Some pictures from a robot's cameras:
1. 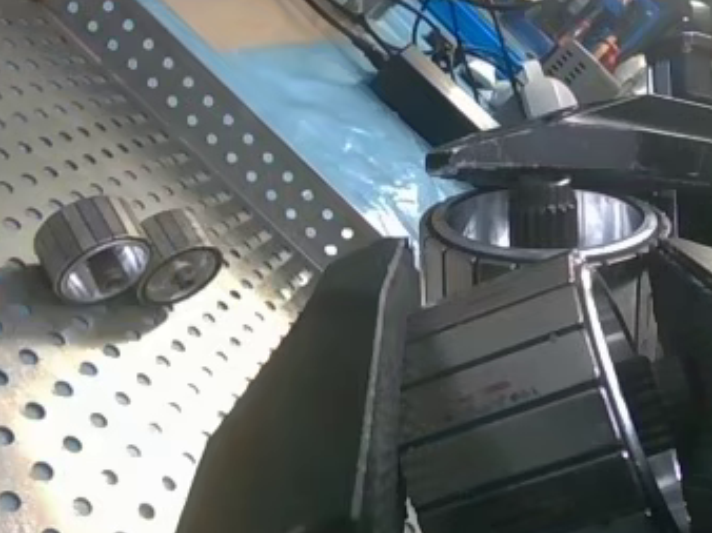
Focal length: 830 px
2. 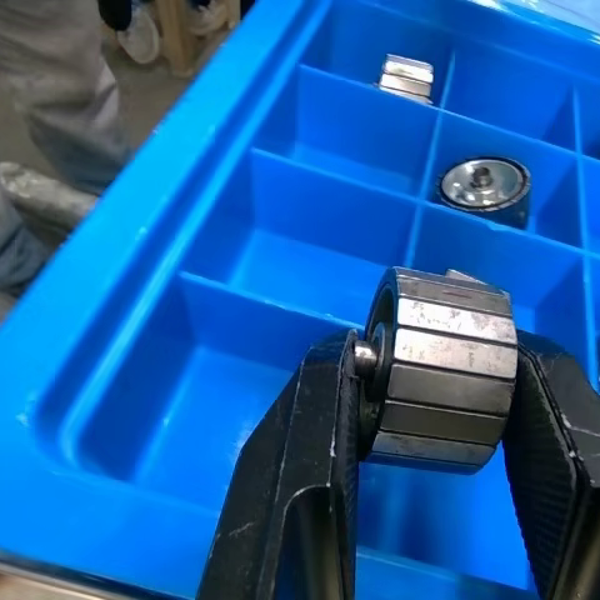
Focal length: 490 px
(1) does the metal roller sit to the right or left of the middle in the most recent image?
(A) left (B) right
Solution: (B)
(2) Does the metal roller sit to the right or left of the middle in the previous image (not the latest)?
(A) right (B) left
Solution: (B)
